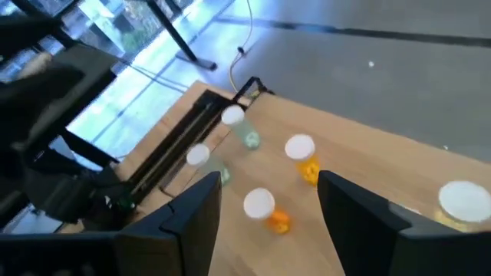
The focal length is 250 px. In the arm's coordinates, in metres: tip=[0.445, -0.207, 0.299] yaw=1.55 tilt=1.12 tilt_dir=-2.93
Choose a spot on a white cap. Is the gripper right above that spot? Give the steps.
White cap: pixel (464, 198)
Spot straight below the gripper: (339, 262)
Error right in the image: about 0.090 m
Error up in the image: about 0.013 m
Image right, in the arm's axes = (cos(yaw), sin(yaw)) = (cos(1.55), sin(1.55)) = (0.021, 1.000)
Image up, in the arm's axes = (-sin(yaw), cos(yaw)) = (-1.000, 0.021)
Move = error right * image right + error up * image up = 0.090 * (0.021, 1.000) + 0.013 * (-1.000, 0.021) = (-0.011, 0.090) m
Target = tip + move = (0.445, -0.207) + (-0.011, 0.090) = (0.434, -0.117) m
Length of the move = sqrt((-0.011)^2 + 0.090^2) = 0.091 m
Lined up (within 0.02 m)? 0.091 >= 0.02, so no
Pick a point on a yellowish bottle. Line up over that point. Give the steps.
Yellowish bottle: pixel (301, 146)
Spot straight below the gripper: (339, 262)
Error right in the image: about -0.004 m
Error up in the image: about 0.084 m
Image right, in the arm's axes = (cos(yaw), sin(yaw)) = (cos(1.55), sin(1.55)) = (0.021, 1.000)
Image up, in the arm's axes = (-sin(yaw), cos(yaw)) = (-1.000, 0.021)
Move = error right * image right + error up * image up = -0.004 * (0.021, 1.000) + 0.084 * (-1.000, 0.021) = (-0.084, -0.002) m
Target = tip + move = (0.445, -0.207) + (-0.084, -0.002) = (0.361, -0.209) m
Length of the move = sqrt((-0.084)^2 + (-0.002)^2) = 0.084 m
Lined up before the move (within 0.02 m)? 0.084 >= 0.02, so no
